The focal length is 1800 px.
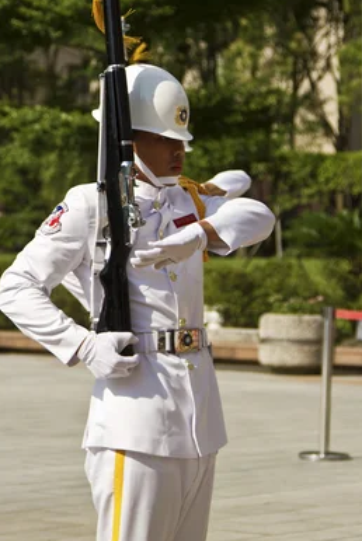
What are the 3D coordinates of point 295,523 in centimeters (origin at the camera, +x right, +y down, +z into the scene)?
(59, 130, 926)

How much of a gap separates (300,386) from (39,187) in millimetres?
18894

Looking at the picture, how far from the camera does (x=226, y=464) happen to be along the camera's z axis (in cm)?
1173

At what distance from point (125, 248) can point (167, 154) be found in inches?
12.8

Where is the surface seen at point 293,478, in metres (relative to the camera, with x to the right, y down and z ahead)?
(0.69, 1.28, 11.08)

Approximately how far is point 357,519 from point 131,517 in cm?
471

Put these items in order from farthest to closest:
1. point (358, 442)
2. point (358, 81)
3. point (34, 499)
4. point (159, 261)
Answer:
point (358, 81)
point (358, 442)
point (34, 499)
point (159, 261)

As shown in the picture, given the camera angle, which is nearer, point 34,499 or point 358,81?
point 34,499

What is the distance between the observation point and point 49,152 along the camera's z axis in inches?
1030

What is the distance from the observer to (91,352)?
193 inches

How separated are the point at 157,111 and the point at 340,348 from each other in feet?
49.2

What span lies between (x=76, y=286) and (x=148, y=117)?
561mm

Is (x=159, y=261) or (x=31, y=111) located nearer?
(x=159, y=261)

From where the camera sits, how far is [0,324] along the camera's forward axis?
24.1 metres

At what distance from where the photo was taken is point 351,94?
142 ft

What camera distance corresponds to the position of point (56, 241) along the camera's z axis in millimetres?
5037

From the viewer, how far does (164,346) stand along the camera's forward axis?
16.5 ft

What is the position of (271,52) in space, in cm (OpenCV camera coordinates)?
(235, -566, 4656)

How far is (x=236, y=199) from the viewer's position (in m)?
5.14

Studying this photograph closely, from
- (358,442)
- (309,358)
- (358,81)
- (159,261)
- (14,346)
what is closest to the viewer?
(159,261)

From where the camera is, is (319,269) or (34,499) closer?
(34,499)

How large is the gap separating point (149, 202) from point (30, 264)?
1.25ft

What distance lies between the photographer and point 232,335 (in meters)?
21.5
